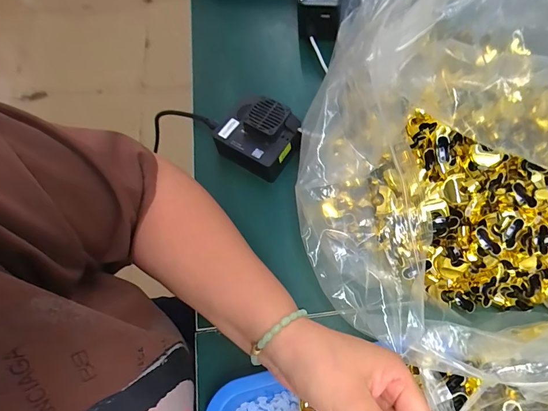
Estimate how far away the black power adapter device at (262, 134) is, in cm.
37.2
